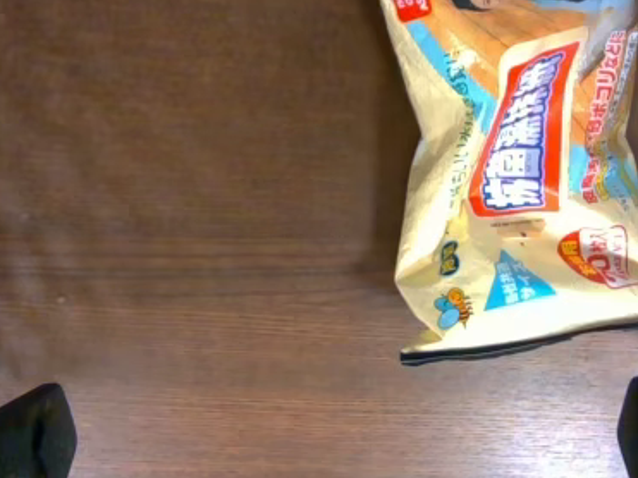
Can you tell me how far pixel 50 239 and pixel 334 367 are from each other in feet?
0.520

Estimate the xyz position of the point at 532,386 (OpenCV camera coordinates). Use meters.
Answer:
(0.119, 0.082, 0.308)

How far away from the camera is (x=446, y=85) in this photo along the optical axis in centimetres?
22.5

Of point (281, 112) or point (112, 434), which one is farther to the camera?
point (112, 434)

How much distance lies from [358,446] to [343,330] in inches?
2.75

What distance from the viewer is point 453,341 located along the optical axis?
24.9cm

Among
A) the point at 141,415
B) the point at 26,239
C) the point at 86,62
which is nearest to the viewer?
the point at 86,62

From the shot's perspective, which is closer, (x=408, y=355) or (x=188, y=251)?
(x=408, y=355)

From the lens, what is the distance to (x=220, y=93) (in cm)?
26.8

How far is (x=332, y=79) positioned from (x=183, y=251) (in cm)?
11.4

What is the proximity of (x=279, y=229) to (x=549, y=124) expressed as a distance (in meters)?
0.138

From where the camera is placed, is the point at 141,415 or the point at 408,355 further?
the point at 141,415

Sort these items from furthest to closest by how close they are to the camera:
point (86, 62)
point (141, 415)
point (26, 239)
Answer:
point (141, 415) → point (26, 239) → point (86, 62)

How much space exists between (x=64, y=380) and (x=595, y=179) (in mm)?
286

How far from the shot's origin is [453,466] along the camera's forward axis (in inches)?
12.59

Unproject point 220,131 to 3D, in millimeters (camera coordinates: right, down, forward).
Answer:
(-47, -52, 272)

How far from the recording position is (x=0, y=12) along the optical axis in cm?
25.8

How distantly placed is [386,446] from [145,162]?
0.200 meters

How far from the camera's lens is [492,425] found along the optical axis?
1.029 ft

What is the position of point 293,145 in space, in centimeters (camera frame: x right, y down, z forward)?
(-1.2, -4.6, 27.4)

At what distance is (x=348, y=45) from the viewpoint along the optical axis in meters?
0.262

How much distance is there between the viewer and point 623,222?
0.826 ft

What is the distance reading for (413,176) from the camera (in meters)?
0.262
